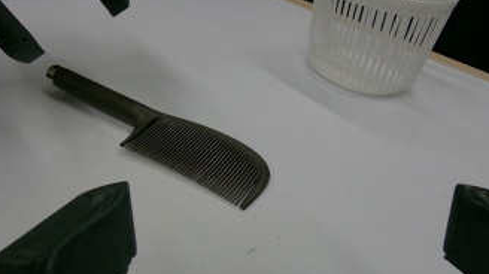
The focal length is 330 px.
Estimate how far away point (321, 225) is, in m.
0.203
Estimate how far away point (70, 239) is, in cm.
6.1
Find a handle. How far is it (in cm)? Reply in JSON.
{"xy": [109, 102], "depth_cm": 26.0}
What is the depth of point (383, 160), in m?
0.259
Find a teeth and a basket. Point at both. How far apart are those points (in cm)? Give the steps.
Teeth: at (193, 151), depth: about 23.7 cm
Basket: at (374, 32), depth: about 29.6 cm
Offset across the image: about 19.1 cm
Depth offset = 29.6 - 23.7 = 5.9 cm
Total distance = sqrt(offset across the image^2 + depth offset^2) = sqrt(19.1^2 + 5.9^2) = 20.0 cm
